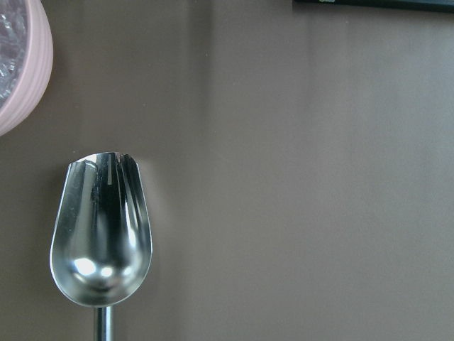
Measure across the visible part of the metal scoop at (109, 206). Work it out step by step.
Physical size ≈ 14.9 cm
Edges: (91, 306), (119, 153)
Size in the image = √((119 - 91)² + (306 - 153)²) = 156 px
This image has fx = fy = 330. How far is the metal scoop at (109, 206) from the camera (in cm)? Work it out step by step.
Distance = focal length · physical size / size in the image = 330 · 14.9 / 156 = 31.5 cm
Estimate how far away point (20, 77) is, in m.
0.248
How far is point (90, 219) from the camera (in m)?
0.325
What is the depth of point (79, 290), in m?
0.313
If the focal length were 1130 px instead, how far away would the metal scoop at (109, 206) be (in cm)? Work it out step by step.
Distance = focal length · physical size / size in the image = 1130 · 14.9 / 156 = 107.9 cm
